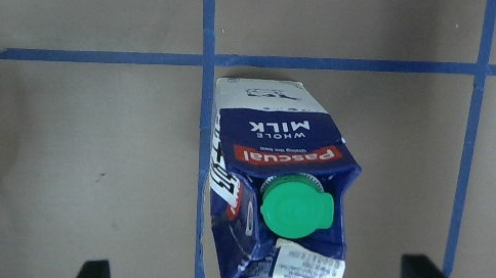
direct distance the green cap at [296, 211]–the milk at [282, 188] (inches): 0.5
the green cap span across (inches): 1.4
